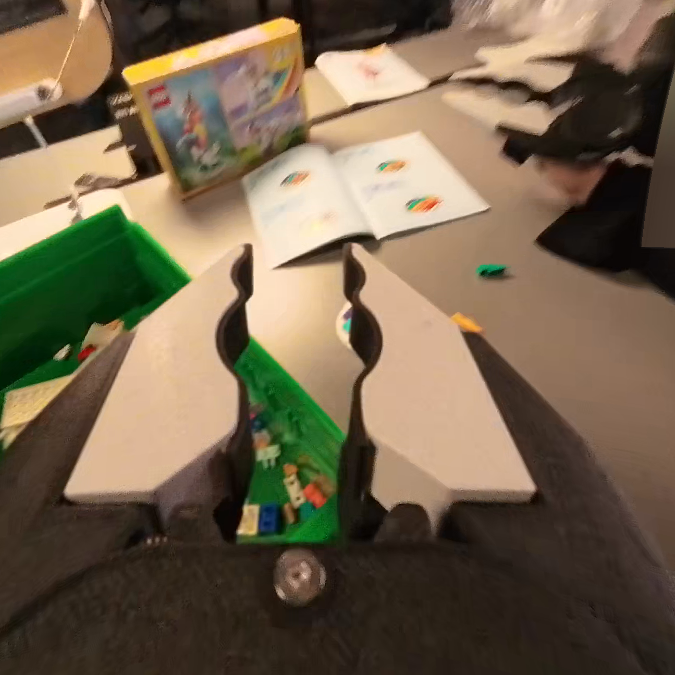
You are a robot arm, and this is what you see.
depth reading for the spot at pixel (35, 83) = 319 millimeters
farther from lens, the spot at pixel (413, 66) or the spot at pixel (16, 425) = The spot at pixel (413, 66)
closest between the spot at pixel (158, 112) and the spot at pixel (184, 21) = The spot at pixel (158, 112)
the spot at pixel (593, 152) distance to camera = 360 millimeters
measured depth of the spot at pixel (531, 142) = 370 millimeters
